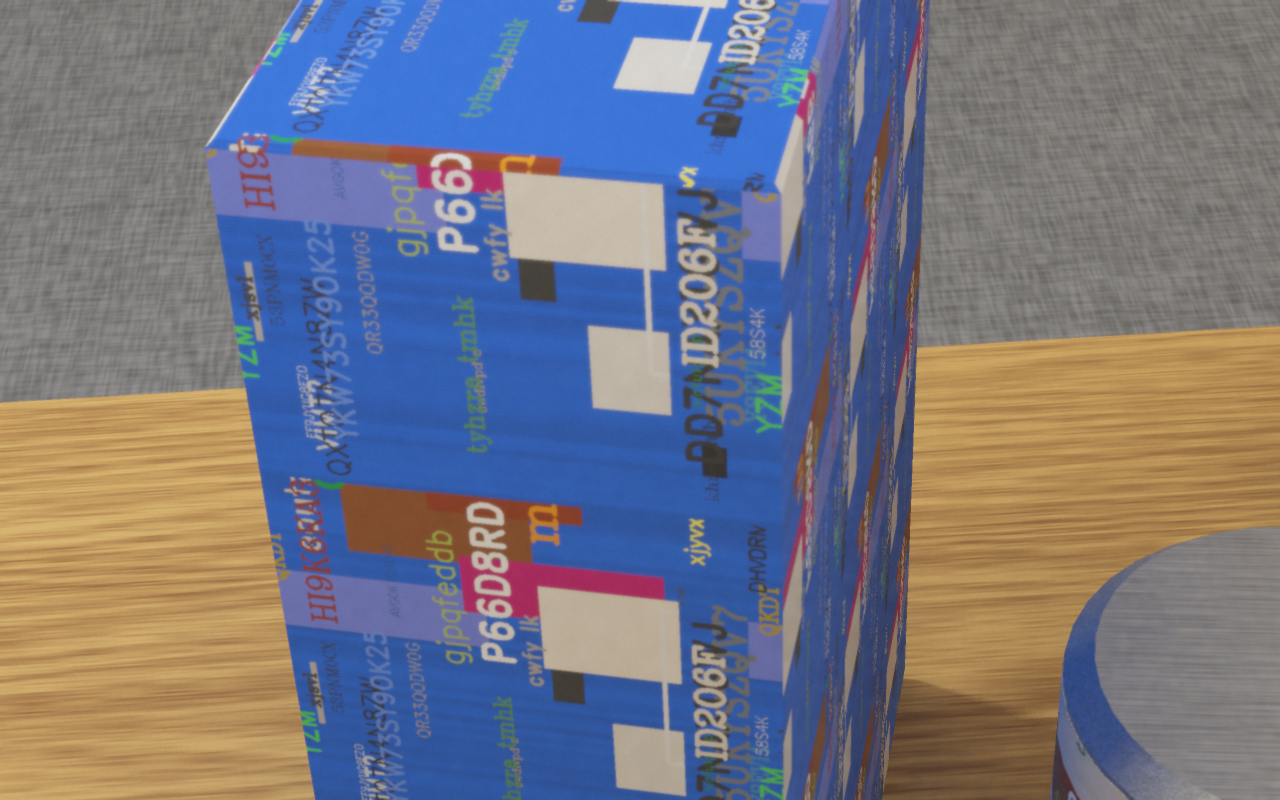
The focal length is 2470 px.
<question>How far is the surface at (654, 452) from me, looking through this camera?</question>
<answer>28cm.</answer>
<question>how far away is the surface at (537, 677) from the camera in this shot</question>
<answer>31cm.</answer>
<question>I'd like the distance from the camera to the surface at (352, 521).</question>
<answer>30cm.</answer>
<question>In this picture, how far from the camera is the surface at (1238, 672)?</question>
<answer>33cm.</answer>
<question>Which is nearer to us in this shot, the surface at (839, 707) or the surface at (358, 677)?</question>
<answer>The surface at (358, 677).</answer>
